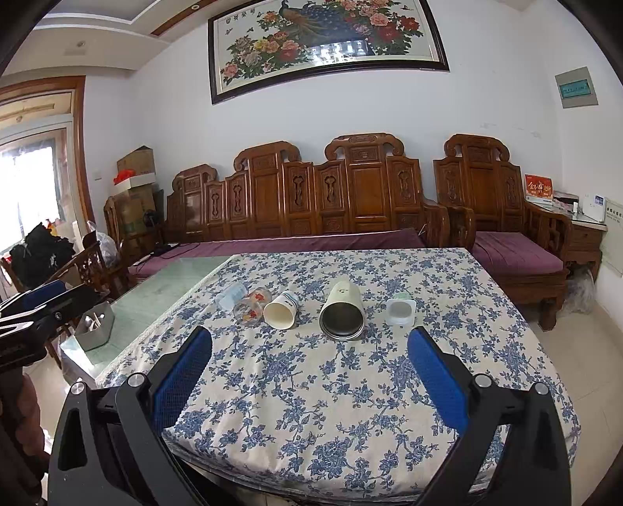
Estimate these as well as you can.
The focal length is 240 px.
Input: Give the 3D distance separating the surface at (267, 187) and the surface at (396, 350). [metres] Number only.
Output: 1.51
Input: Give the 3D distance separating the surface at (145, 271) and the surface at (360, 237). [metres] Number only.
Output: 1.47
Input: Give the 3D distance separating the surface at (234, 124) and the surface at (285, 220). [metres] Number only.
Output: 0.90
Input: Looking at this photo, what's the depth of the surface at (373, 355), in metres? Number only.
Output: 0.42
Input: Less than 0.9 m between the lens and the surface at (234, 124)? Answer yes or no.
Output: No.
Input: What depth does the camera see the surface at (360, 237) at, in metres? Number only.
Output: 1.42
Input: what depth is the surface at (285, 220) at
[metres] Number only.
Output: 1.66
